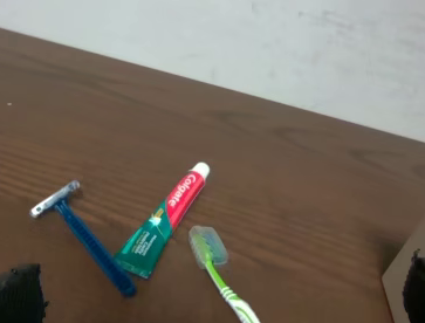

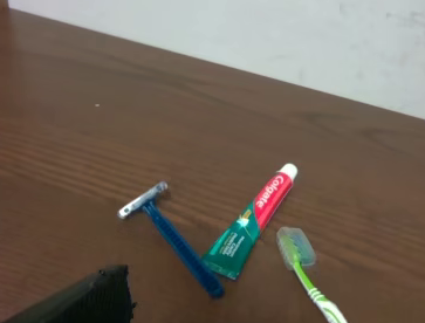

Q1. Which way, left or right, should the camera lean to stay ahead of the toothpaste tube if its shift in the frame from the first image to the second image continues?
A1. Right.

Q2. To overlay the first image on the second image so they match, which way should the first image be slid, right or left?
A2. Right.

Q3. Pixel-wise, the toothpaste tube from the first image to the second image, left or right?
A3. Right.

